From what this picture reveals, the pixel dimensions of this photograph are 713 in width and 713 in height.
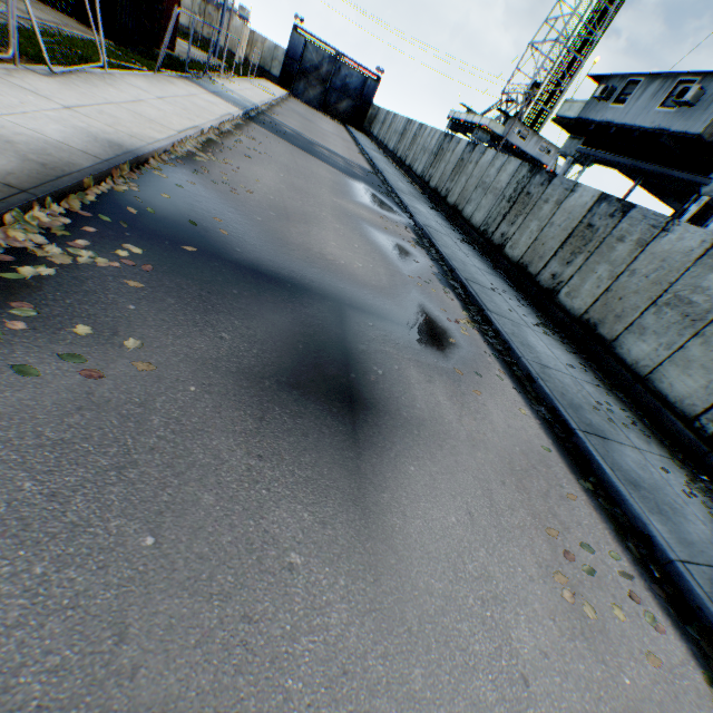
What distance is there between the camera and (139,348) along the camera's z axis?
3.22m

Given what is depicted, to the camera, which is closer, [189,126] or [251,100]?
[189,126]

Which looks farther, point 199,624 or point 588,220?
point 588,220

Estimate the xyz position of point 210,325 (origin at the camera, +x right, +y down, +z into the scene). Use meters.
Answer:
(-1.60, -0.33, 3.89)

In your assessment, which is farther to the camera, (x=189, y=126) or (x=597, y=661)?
(x=189, y=126)

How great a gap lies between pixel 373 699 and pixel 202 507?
152 centimetres

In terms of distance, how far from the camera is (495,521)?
3.52 metres

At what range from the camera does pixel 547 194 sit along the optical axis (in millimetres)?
12039

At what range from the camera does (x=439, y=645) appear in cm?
240

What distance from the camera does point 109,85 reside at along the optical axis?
29.4 ft

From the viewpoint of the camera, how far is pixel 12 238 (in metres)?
3.56

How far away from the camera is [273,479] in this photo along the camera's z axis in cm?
280

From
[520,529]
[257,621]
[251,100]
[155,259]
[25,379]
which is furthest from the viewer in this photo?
[251,100]

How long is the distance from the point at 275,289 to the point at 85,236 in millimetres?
2260

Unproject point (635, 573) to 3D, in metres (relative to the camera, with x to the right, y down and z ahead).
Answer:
(3.02, 2.35, 3.86)

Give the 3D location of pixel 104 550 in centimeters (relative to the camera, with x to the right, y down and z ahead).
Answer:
(-142, 109, 200)

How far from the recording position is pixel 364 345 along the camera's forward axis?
5035mm

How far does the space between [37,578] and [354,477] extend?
83.0 inches

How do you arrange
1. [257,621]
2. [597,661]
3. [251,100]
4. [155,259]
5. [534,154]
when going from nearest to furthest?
[257,621] → [597,661] → [155,259] → [251,100] → [534,154]

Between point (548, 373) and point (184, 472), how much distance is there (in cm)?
665

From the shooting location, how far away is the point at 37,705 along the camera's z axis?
4.95 ft

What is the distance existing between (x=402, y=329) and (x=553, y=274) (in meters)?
7.31

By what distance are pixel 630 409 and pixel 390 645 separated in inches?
294
